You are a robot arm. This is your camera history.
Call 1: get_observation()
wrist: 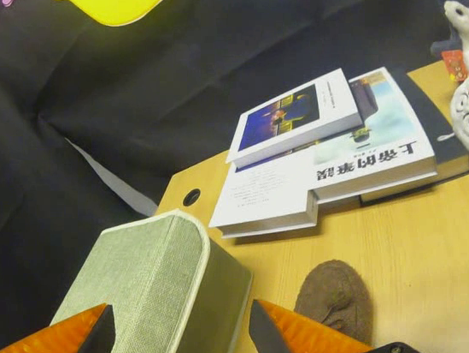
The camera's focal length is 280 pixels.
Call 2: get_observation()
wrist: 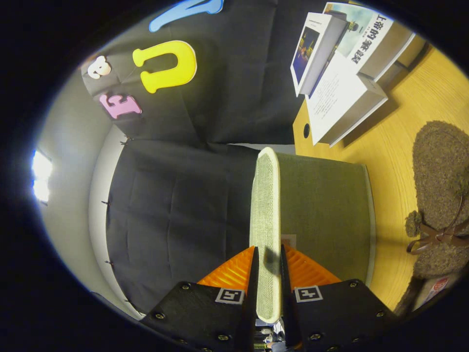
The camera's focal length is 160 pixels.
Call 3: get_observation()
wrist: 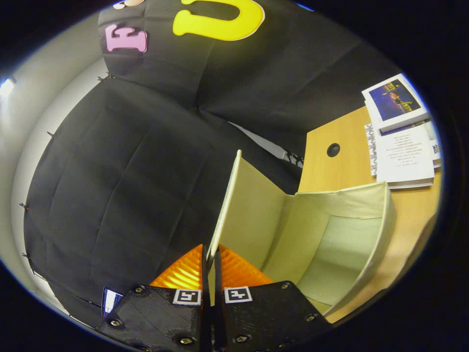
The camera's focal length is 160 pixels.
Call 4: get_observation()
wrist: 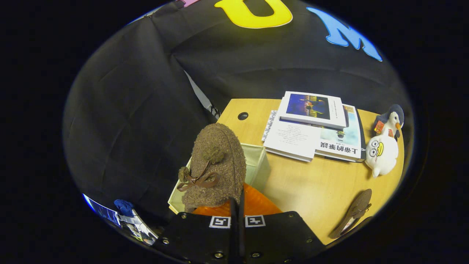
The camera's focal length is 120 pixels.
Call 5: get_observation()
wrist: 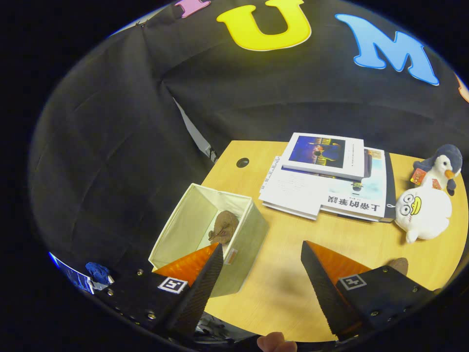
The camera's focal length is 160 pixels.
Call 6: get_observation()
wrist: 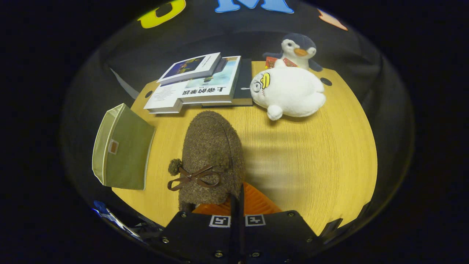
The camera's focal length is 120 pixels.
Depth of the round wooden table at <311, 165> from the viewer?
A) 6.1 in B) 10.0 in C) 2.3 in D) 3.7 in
B
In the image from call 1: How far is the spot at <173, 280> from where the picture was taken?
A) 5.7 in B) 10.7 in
B
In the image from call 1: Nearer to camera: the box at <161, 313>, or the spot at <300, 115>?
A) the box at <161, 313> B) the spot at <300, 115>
A
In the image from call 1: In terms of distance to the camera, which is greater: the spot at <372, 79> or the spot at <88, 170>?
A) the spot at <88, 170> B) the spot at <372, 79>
A
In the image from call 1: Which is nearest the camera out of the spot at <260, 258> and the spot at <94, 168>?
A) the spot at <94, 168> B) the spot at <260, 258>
B
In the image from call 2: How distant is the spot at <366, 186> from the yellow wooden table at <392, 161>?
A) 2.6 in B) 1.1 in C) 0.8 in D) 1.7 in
A
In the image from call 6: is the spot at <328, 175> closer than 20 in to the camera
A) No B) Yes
B
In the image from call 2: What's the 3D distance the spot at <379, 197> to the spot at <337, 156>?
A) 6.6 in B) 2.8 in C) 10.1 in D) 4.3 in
A
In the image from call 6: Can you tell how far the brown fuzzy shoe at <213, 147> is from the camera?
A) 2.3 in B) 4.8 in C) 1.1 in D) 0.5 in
B
